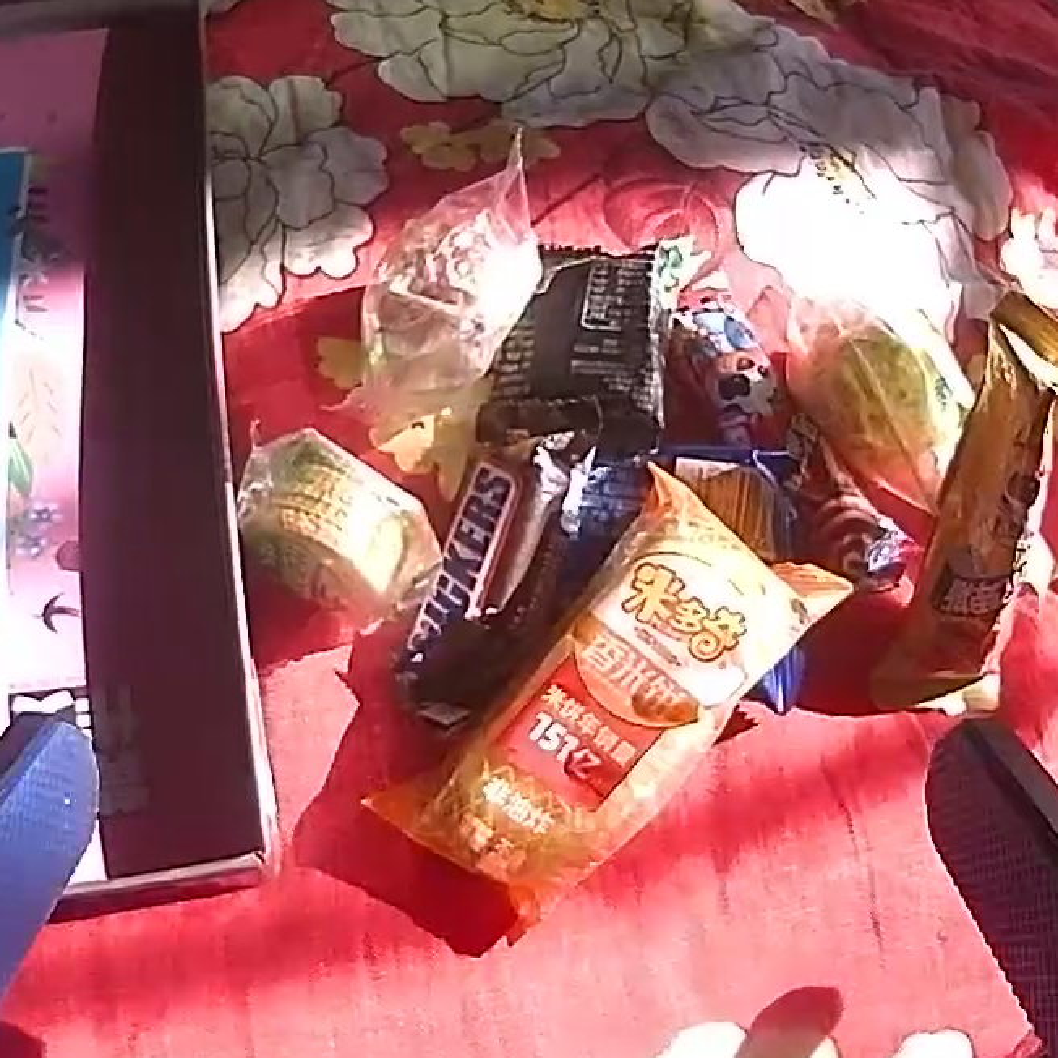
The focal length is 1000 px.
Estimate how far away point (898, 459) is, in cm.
24.6
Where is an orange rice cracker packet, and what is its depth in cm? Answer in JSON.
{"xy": [682, 622], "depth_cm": 19.7}
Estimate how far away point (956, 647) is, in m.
0.227
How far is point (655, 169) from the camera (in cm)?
30.7
